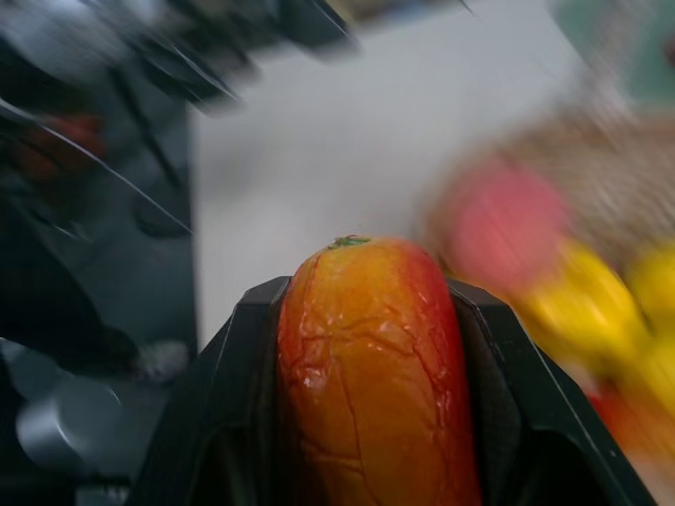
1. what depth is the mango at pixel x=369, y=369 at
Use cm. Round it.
6
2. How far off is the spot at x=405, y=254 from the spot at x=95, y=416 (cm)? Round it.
41
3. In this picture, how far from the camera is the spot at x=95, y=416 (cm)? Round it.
38
